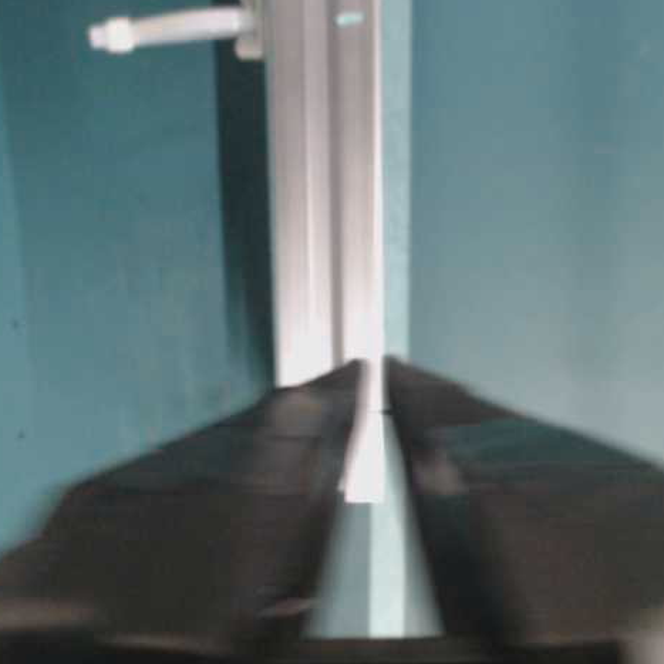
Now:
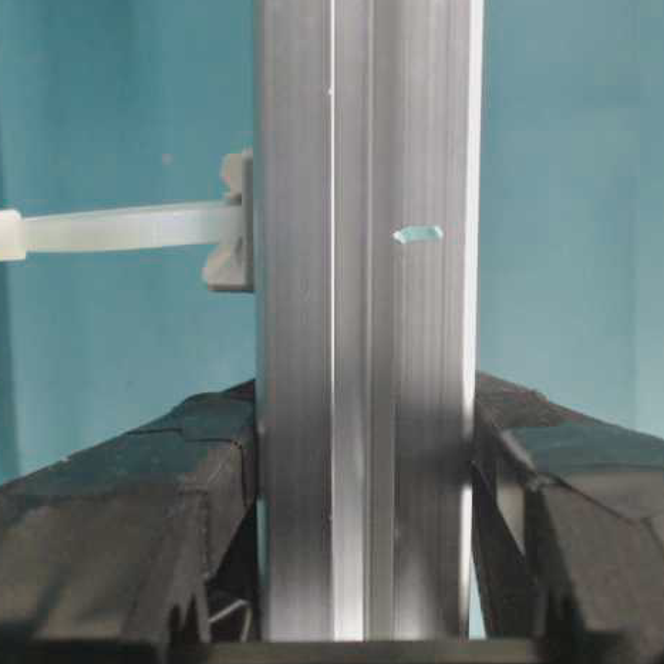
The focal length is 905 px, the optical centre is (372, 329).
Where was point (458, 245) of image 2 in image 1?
moved
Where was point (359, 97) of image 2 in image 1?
out of view
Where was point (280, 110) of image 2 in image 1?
out of view
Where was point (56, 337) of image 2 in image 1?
out of view
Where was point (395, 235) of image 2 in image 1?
moved
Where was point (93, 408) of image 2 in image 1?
out of view
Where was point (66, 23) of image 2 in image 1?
out of view
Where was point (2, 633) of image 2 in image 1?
on the gripper
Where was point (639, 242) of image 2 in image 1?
out of view
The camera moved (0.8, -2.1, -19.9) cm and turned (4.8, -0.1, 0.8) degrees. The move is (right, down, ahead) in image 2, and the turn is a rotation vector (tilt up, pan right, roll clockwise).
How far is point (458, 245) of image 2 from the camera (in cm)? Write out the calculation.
Same point in image 1: it moved, so can't triangulate
Depth ≈ 11.9 cm
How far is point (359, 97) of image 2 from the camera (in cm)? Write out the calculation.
Same point in image 1: out of view, so can't triangulate
Depth ≈ 11.7 cm
